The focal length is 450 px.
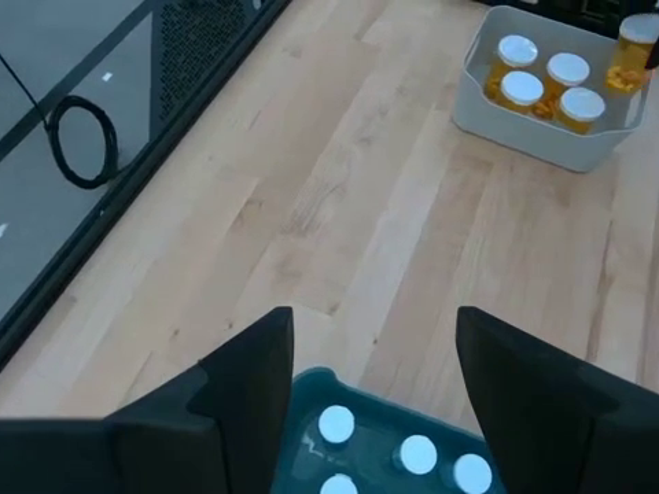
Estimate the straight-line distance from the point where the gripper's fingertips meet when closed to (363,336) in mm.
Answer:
319

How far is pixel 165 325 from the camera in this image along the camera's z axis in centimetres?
42.3

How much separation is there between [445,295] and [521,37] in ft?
1.052

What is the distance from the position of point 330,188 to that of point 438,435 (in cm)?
27.6

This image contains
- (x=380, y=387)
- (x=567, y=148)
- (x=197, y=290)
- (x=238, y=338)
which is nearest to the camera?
(x=238, y=338)

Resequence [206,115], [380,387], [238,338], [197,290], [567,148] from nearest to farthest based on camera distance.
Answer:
[238,338] → [380,387] → [197,290] → [567,148] → [206,115]

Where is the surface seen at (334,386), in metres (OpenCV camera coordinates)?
(0.004, 0.109, 0.346)

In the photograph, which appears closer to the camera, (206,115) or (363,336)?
(363,336)

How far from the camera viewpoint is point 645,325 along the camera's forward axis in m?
0.429

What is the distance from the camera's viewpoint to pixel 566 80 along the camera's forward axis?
1.600ft

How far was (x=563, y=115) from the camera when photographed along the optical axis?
474 mm

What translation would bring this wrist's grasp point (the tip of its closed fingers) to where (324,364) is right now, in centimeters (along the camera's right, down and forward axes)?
(-1.6, 8.8, 29.9)

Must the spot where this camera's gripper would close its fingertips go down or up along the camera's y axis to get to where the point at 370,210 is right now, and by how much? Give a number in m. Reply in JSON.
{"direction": "up", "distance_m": 0.060}

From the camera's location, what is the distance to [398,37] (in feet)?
2.018

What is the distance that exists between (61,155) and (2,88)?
0.657 meters

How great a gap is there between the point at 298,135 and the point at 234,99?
3.92 inches

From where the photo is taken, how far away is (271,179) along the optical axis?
19.80 inches

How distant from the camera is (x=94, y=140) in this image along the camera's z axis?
60.83 inches

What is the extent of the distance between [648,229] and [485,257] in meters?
0.192

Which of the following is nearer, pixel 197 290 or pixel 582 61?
pixel 197 290

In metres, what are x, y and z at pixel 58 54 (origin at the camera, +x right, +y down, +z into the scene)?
(-1.082, -0.770, 1.782)

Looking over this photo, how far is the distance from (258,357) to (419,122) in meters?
0.512

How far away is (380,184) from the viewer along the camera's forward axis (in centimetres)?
50.1

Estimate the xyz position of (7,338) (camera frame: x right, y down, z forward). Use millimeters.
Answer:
(-288, 82, 398)

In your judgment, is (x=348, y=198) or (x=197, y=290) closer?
(x=197, y=290)

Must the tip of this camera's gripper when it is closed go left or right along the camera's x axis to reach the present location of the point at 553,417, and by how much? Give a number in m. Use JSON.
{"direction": "right", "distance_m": 0.022}

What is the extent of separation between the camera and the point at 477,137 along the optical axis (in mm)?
535
